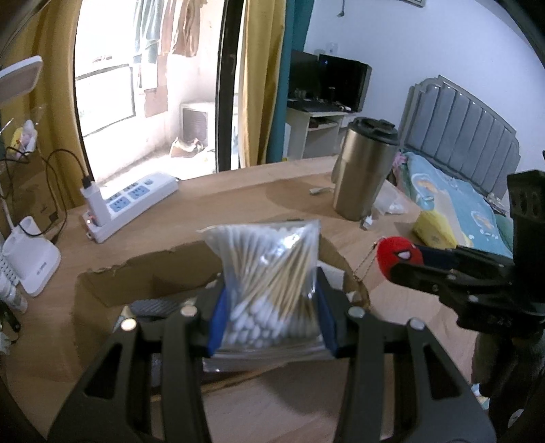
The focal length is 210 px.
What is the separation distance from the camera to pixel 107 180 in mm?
1671

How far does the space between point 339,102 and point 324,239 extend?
1.717 m

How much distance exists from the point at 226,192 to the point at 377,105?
1.924 meters

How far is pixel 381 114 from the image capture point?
1614 mm

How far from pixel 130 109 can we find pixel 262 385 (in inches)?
96.16

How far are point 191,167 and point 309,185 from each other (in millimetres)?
1707

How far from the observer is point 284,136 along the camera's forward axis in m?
1.159

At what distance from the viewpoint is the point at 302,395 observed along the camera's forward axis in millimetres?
147

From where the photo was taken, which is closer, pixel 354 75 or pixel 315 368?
pixel 315 368

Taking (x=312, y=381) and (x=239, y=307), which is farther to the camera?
(x=312, y=381)

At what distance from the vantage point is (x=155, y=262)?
0.176 meters

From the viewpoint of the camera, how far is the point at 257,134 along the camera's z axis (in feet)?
2.988

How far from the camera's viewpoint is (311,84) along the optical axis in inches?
55.67

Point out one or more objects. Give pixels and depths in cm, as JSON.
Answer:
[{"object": "cardboard box", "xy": [143, 273], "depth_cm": 17.4}]

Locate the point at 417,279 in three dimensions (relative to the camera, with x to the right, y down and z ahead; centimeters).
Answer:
(10.3, 4.2, 11.7)

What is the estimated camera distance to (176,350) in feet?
0.178

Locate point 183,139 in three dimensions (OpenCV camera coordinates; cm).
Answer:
(-106.7, -98.3, 226.4)

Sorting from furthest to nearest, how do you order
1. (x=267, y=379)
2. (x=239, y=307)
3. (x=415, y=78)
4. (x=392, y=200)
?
(x=415, y=78), (x=392, y=200), (x=267, y=379), (x=239, y=307)
